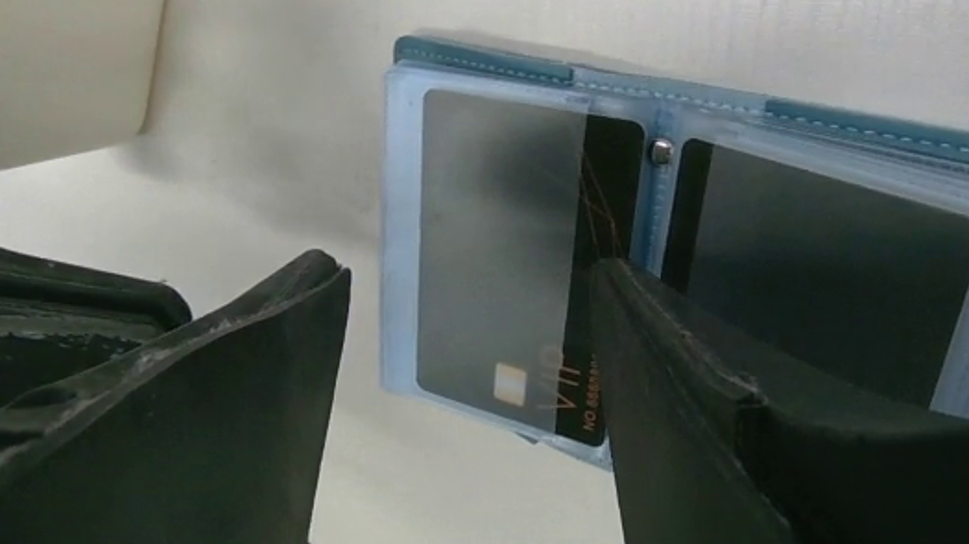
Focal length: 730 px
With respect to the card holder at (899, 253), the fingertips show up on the left side of the frame.
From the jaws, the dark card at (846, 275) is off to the right as seen in the photo.
